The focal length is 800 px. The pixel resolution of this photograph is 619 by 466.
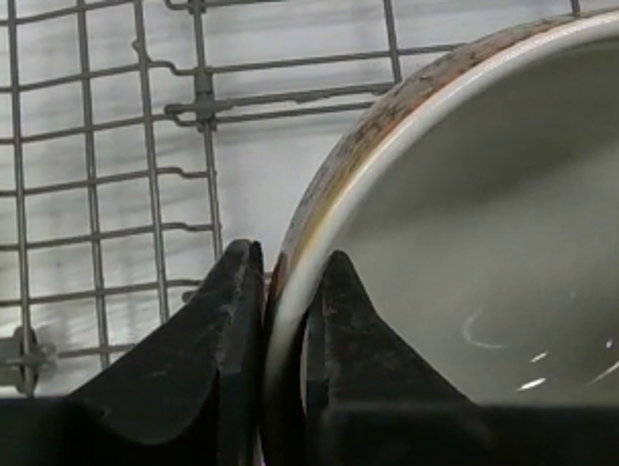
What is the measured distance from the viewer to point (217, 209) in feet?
1.447

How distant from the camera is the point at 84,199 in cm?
44.5

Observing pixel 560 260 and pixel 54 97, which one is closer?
pixel 560 260

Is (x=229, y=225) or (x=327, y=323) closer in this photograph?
(x=327, y=323)

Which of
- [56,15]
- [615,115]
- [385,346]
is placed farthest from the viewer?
[56,15]

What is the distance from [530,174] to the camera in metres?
0.156

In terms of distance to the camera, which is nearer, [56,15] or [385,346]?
[385,346]

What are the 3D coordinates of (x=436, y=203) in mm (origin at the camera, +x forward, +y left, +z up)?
(157, -25, 6)

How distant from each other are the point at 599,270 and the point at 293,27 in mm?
325

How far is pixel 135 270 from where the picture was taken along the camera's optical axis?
0.446 meters

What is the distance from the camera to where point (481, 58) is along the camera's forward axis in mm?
107

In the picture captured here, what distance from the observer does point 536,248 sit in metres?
0.167

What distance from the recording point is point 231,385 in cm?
8.6

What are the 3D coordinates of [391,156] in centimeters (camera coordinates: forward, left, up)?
(10.4, -1.1, 1.0)

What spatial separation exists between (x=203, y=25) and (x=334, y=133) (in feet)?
0.322

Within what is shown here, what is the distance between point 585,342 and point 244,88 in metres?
0.315

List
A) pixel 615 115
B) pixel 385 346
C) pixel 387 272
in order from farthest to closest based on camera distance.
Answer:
pixel 387 272, pixel 615 115, pixel 385 346

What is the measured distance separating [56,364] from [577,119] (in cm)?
36.0

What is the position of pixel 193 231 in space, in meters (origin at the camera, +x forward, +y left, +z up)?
(0.445, 0.064, 0.001)

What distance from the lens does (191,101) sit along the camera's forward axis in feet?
1.478

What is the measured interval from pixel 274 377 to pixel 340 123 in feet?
1.161

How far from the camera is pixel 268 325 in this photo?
116 mm
